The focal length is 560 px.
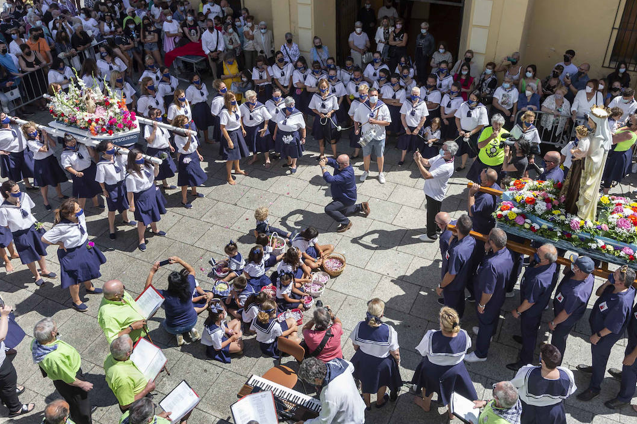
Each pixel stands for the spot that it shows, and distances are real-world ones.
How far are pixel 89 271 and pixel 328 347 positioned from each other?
3824mm

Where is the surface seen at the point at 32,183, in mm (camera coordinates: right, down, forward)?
(-5604, -574, 11242)

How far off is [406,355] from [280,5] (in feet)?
31.5

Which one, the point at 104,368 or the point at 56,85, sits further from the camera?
the point at 56,85

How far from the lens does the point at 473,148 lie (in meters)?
10.9

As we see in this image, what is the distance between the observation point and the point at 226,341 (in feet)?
23.8

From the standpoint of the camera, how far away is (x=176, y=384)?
716 cm

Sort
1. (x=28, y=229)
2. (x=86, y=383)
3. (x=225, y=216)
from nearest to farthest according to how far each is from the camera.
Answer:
(x=86, y=383)
(x=28, y=229)
(x=225, y=216)

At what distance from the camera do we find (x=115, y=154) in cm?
911

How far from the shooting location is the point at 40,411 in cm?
691

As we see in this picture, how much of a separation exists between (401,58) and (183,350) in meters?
8.74

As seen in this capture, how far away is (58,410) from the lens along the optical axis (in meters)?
5.15

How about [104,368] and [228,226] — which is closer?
[104,368]

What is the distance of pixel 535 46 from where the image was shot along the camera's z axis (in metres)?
12.7

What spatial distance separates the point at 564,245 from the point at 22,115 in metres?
12.4

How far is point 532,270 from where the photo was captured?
21.9 ft

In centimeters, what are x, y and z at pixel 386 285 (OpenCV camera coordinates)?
(104, 111, 843)

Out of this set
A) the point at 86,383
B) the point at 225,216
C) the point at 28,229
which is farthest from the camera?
the point at 225,216

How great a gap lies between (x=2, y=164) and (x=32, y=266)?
8.84 ft

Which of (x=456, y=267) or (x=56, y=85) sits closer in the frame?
(x=456, y=267)

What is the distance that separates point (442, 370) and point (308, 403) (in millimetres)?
1509

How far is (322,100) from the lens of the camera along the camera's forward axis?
11.2 m

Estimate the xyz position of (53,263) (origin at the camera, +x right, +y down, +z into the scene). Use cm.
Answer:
(-428, 83, 928)
